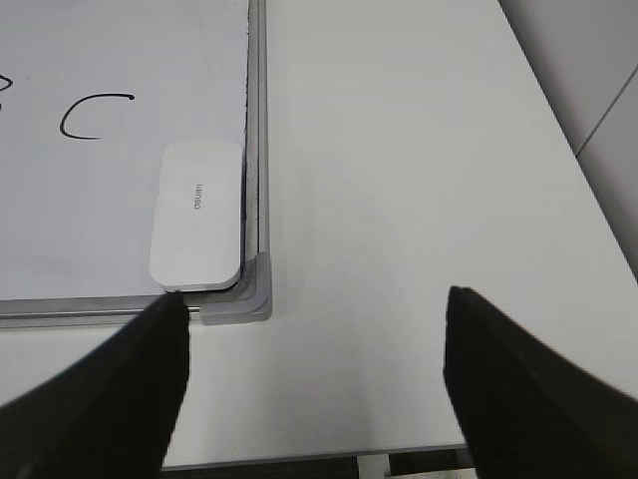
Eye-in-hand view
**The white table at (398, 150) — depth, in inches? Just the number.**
17.1

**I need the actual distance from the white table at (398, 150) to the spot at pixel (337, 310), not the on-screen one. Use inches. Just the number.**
6.5

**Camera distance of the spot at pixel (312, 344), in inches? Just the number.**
13.0

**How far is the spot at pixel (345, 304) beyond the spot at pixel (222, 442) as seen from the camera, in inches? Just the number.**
2.1

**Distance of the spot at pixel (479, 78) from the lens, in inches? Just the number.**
19.5

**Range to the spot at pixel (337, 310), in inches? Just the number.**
13.5

